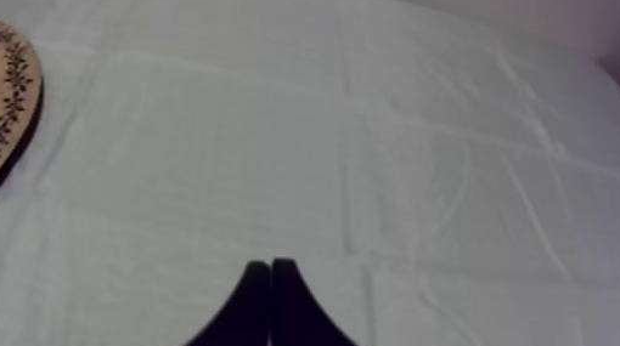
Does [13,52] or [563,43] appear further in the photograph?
[563,43]

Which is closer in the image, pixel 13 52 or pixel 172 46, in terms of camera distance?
pixel 13 52

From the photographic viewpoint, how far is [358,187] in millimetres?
369

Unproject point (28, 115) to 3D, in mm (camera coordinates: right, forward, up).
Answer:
(-207, 302, 42)

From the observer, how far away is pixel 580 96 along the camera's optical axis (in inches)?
23.67

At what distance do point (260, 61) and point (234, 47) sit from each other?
0.031 m

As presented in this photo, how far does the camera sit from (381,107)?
17.66 inches

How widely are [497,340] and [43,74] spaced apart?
1.384 feet

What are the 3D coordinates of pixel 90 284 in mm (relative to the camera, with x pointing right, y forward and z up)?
(-129, 253, -67)

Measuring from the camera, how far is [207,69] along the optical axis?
41.4 centimetres

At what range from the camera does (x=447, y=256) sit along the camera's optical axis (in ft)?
1.146

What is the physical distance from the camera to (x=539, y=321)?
33.2 centimetres

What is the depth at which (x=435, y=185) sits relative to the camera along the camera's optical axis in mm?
397

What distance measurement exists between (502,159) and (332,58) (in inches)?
7.97

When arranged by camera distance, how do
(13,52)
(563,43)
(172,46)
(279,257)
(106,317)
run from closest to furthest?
(106,317) < (279,257) < (13,52) < (172,46) < (563,43)

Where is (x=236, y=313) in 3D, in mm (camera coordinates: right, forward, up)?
(-14, 85, -26)

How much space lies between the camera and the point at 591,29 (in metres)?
0.666

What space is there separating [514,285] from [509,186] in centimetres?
11.1

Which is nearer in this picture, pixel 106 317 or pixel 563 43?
pixel 106 317

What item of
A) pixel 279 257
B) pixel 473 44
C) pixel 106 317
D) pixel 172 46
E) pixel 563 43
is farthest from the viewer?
pixel 563 43

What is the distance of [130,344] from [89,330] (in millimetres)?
25

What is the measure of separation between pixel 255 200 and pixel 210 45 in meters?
0.189

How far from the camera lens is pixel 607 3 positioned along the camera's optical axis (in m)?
0.631
